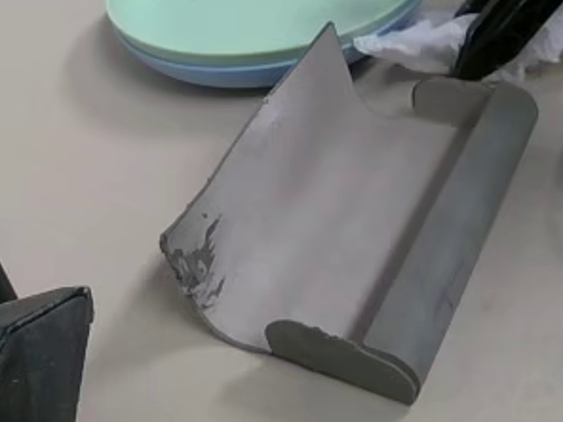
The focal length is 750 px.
Input: distance from pixel (213, 42) to the light blue plate seen at (231, 76)? (in cm) Just the number.
Output: 4.5
Input: distance from pixel (360, 295) to pixel (44, 234)? (in cm) Just the number.
Output: 14.7
Input: distance from pixel (99, 56) to pixel (18, 409)? (in cm) Just the number.
Output: 38.5
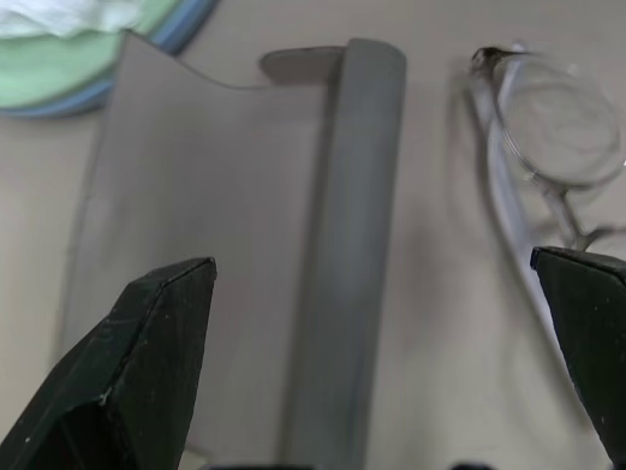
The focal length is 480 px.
Input: distance from the light blue plate seen at (200, 9) to pixel (275, 89)? (in cm) Just the number.
Output: 6.1
Input: distance from pixel (45, 42) to pixel (442, 458)? (in cm) Just the number.
Output: 26.8
Input: distance from pixel (397, 57) to pixel (357, 354)? (in cm) Just the number.
Output: 10.3
